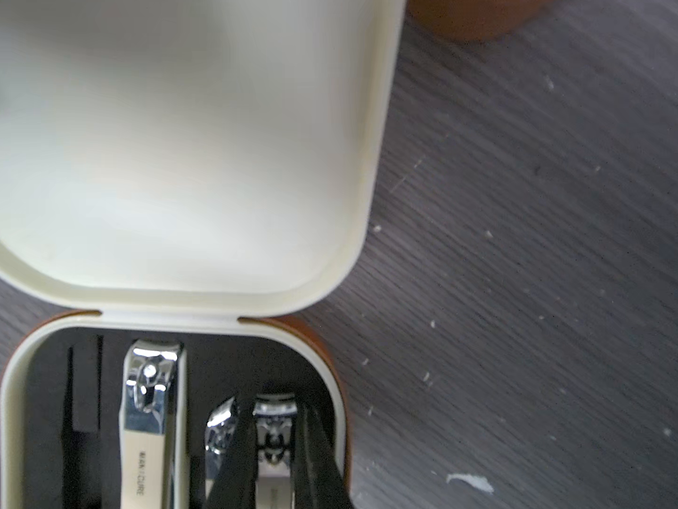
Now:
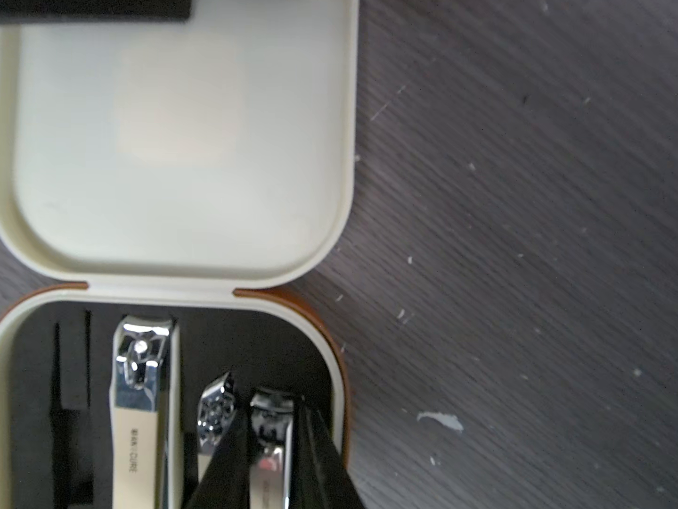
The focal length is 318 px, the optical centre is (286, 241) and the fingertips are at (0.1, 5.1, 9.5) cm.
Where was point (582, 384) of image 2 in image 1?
[611, 443]
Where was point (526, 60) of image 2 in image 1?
[535, 133]
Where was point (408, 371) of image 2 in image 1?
[436, 433]
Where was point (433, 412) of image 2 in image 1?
[462, 473]
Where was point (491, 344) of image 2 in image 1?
[517, 405]
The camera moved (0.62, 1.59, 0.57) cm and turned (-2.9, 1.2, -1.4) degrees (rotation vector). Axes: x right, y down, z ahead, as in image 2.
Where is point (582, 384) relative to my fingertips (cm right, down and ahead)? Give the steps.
Same point in image 1: (611, 443)
Lens distortion: small, but non-square pixels can throw off triangulation
Estimated depth ≈ 10.5 cm
Right of the camera ≈ 9.8 cm
Down from the camera ≈ 4.4 cm
Offset = (right, down, depth) - fingertips = (9.8, 4.4, 10.5) - (0.1, 5.1, 9.5) = (9.7, -0.7, 1.0) cm
If I closed now, would that point be between the fingertips? no
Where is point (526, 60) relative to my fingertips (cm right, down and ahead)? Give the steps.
Same point in image 1: (535, 133)
Lens distortion: small
With the camera's turn undone = (535, 133) rotated by (2.9, -1.2, 1.4) degrees = (532, 123)
Disparity in y = 123 - 60 = 63 px
Pixels from centre = 123 - 241 = -118 px
Depth = (focal length × move down - pixels from centre × move ahead) / disparity = (318 × 1.59 - (-118) × 0.57) / 63 = (505.62 - (-67.26)) / 63 = 572.88 / 63 = 9.1 cm
Right of the camera ≈ 6.9 cm
Down from the camera ≈ -4.9 cm
Offset = (right, down, depth) - fingertips = (6.9, -4.9, 9.1) - (0.1, 5.1, 9.5) = (6.8, -10.0, -0.4) cm
If I closed now, would that point be between the fingertips? no
